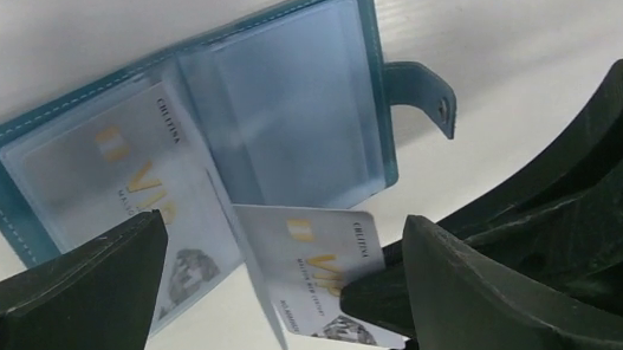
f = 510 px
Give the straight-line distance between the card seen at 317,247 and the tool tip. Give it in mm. Roughly 40mm.
